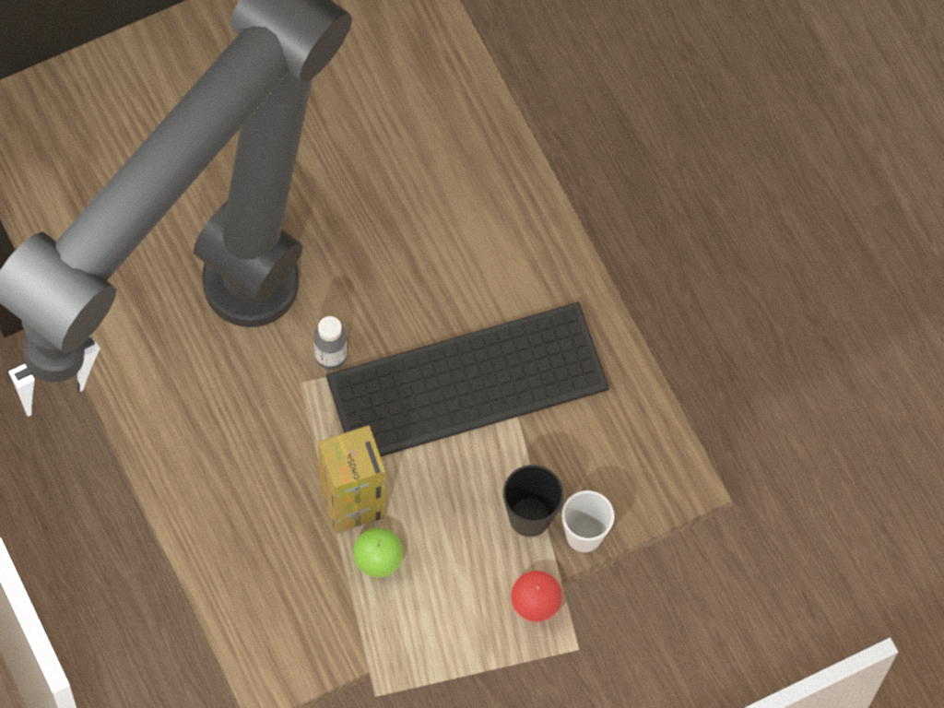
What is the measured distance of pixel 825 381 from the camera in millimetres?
5710

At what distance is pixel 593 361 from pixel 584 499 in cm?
21.6

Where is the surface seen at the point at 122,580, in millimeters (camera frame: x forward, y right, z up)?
(5561, -555, -359)

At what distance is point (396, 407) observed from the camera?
468.2 centimetres

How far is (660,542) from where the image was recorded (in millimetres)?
5607

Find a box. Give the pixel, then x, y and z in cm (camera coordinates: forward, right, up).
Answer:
(352, 478), at (445.6, -15.2, -15.9)

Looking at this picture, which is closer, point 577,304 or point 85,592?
point 577,304

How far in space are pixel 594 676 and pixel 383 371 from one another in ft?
3.312

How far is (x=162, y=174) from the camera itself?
4.104m

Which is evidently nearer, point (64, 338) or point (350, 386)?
point (64, 338)

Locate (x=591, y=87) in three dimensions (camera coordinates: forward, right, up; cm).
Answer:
(587.9, 20.0, 44.8)

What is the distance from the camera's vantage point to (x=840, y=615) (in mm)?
5574

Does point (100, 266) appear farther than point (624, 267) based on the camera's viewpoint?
No

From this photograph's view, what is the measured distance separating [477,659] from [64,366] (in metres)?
0.732

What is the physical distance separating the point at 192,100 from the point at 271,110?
0.576 feet

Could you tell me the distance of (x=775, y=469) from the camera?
565.5cm

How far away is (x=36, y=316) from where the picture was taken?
4.072 meters

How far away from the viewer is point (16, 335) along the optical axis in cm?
569.8
